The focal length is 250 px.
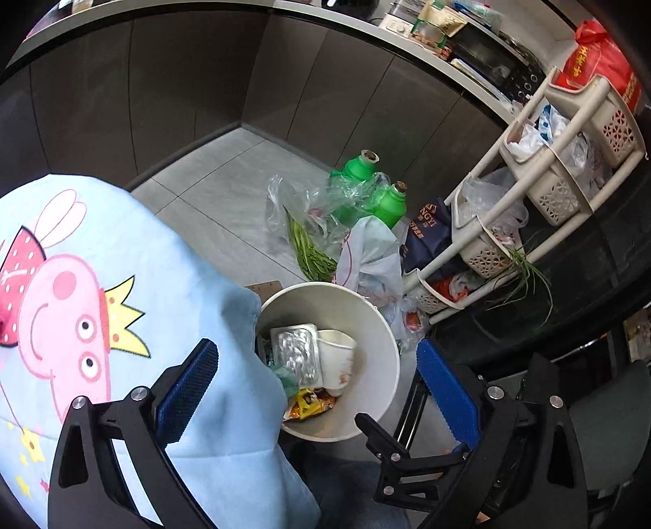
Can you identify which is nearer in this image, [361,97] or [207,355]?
[207,355]

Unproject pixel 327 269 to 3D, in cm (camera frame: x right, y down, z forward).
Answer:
(2.8, -1.4, 86.3)

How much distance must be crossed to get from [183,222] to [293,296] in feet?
2.40

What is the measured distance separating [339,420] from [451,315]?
2.360 ft

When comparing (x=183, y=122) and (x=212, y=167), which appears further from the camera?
(x=212, y=167)

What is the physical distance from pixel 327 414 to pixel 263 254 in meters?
0.63

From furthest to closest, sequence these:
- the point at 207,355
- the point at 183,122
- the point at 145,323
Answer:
the point at 183,122 > the point at 145,323 > the point at 207,355

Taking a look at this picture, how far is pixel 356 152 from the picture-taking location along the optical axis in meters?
1.08

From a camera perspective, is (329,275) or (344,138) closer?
(329,275)

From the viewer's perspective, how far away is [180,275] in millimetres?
167

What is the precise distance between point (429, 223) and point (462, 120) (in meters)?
0.48

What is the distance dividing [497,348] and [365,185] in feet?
2.11

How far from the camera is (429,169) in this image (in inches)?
38.15

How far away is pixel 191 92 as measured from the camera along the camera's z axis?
0.73 m

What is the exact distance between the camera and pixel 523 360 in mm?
455

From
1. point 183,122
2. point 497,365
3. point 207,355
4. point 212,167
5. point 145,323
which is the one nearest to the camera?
point 207,355

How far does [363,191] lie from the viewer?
2.495 feet

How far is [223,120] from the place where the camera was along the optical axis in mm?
1060

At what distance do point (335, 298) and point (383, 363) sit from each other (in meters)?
0.11

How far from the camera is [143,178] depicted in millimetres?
815

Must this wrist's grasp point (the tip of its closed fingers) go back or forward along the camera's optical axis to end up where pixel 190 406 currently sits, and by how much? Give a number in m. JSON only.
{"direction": "back", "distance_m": 0.051}

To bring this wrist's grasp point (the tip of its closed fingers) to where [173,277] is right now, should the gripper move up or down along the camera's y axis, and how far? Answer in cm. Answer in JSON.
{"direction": "up", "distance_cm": 3.2}

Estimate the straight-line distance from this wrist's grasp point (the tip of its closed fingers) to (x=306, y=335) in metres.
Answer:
0.25

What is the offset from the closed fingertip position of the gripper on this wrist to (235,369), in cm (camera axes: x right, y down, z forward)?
(-5.6, 2.9, 2.1)

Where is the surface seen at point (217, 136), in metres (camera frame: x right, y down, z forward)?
(-0.548, -0.729, 1.109)

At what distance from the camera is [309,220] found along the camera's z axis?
0.90 metres

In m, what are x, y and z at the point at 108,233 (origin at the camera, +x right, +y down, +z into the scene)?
(-0.182, -0.034, 0.156)
